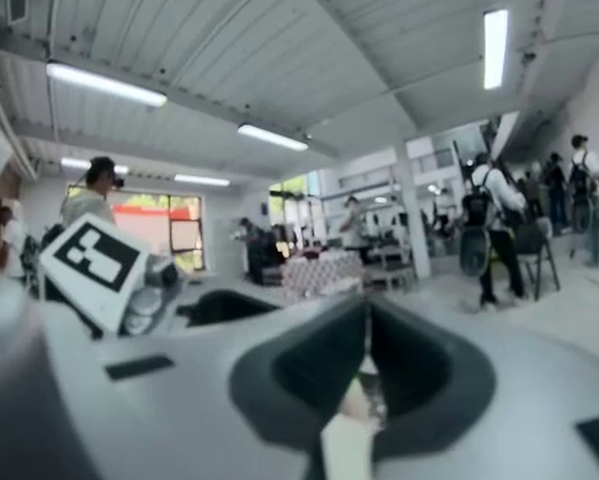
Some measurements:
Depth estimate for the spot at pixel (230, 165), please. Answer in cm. 496.9 cm
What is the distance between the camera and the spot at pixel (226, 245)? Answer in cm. 642.4 cm
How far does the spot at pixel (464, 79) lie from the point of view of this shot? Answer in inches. 73.7 in
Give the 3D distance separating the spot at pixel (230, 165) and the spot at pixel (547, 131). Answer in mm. 7440 mm
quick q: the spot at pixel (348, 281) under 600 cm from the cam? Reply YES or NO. YES
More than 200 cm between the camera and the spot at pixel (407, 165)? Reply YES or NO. YES
